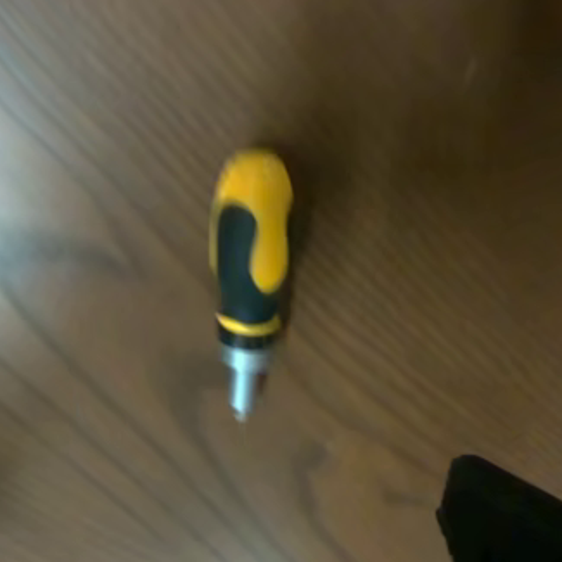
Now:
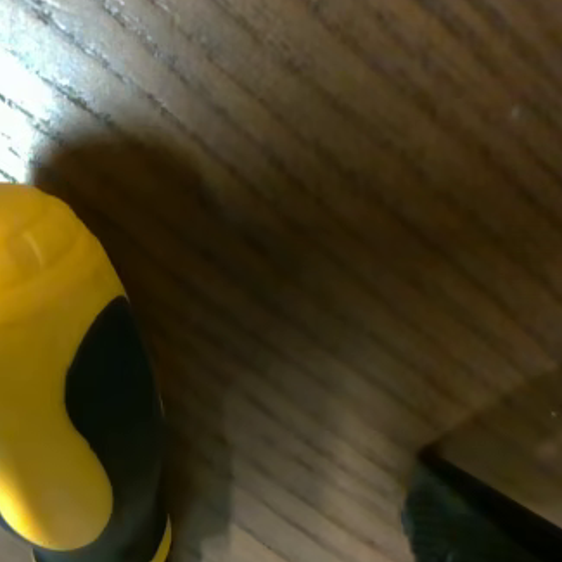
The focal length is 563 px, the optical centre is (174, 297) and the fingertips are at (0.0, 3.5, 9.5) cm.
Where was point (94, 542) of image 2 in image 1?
[267, 289]
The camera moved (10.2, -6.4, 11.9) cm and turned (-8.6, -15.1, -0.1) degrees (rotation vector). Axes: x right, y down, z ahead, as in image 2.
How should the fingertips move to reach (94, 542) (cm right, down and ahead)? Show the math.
In image 1: (267, 289)
Lens distortion: small
Without the rotation = (267, 289) rotated by (8.6, 15.1, 0.1) degrees = (433, 199)
Parallax in y = 199 - 542 = -343 px
Pixels from centre = 199 - 297 = -98 px
Depth = (focal length · move down - pixels from centre · move ahead) / parallax = (563 · (-6.4) - (-98) · 11.9) / (-343) = (-3603.2 - (-1166.2)) / (-343) = -2437 / (-343) = 7.1 cm
Right of the camera = (x - centre x) · depth / focal length = (94 - 174) · 7.1 / 563 = -1.0 cm
Down from the camera = (y - centre y) · depth / focal length = (542 - 297) · 7.1 / 563 = 3.1 cm
From the fingertips = (right, down, depth) - fingertips = (-1.0, 3.1, 7.1) - (0.0, 3.5, 9.5) = (-1.0, -0.4, -2.4) cm
Would the fingertips close on that exact spot? maybe
